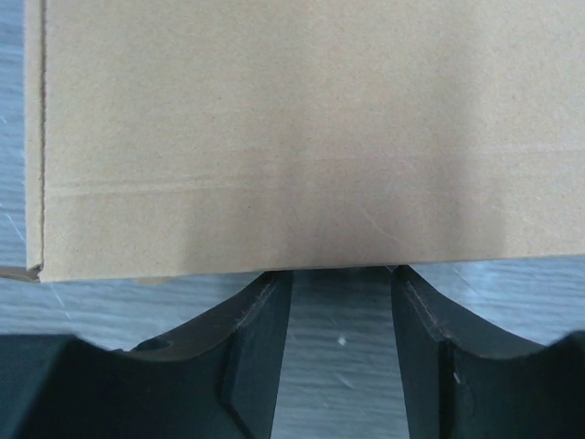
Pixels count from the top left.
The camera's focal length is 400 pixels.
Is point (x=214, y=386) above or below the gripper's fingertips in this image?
below

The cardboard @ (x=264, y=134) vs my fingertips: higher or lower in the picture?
higher

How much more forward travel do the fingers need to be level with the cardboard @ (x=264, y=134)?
0.7 in

